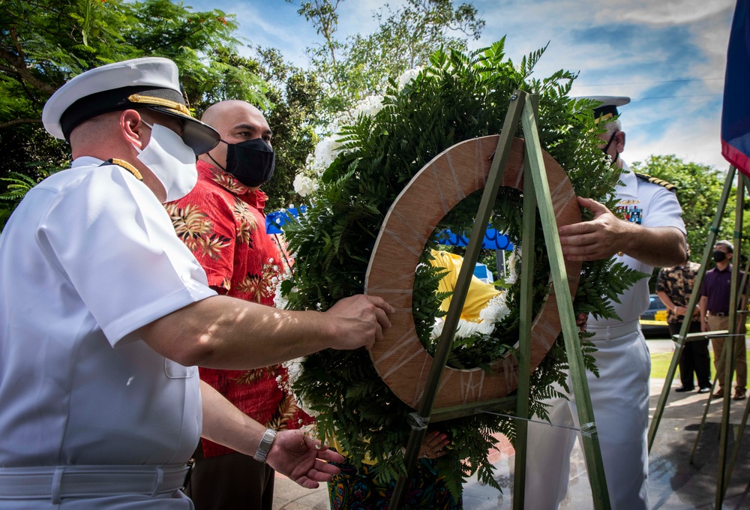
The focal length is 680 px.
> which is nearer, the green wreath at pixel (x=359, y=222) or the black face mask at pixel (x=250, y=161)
The green wreath is closer to the camera.
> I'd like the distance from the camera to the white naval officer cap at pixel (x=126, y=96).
Depth: 1.088 meters.
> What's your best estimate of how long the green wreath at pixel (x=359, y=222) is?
My estimate is 0.784 meters.
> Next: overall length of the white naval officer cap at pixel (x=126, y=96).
Looks like 0.277 meters.
